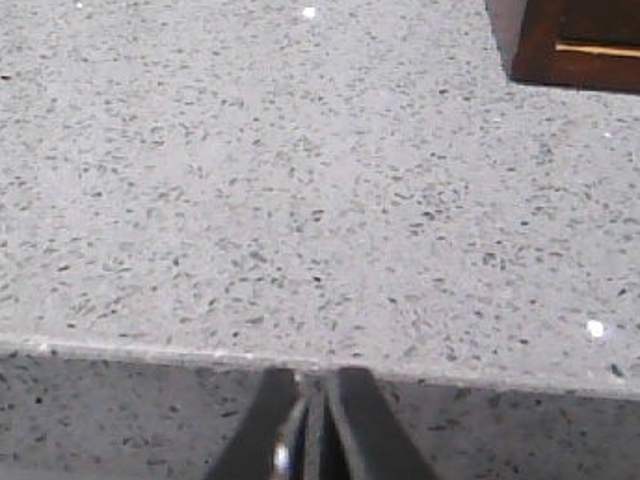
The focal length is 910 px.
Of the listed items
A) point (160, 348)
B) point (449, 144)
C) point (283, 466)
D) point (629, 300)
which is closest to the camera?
point (283, 466)

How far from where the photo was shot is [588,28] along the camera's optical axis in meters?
0.271

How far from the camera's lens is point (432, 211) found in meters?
0.231

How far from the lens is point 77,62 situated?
0.277m

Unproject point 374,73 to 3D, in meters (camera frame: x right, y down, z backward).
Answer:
(0.017, -0.052, -0.284)

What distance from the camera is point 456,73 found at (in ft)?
0.943

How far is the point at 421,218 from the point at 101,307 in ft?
0.265

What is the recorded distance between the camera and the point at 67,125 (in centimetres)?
25.0

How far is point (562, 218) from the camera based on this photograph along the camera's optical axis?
0.232 metres

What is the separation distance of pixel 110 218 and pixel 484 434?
3.91 inches

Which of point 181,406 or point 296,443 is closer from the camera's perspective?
point 296,443

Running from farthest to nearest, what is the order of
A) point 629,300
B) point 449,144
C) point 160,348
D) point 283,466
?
point 449,144, point 629,300, point 160,348, point 283,466

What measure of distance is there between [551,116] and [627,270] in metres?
0.068

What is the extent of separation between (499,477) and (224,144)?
11.0 cm

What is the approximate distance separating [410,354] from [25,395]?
80mm

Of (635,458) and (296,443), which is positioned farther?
(635,458)

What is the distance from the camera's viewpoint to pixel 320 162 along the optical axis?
0.244 meters

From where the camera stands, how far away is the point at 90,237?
0.215 m

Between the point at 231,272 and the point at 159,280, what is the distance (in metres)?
0.016

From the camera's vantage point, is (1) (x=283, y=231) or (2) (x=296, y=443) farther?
(1) (x=283, y=231)

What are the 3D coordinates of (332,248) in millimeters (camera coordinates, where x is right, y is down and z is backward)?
(3, 2, -218)

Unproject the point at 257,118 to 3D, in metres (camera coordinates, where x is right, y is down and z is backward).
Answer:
(-0.018, -0.035, -0.260)

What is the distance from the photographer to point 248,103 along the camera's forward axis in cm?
26.6
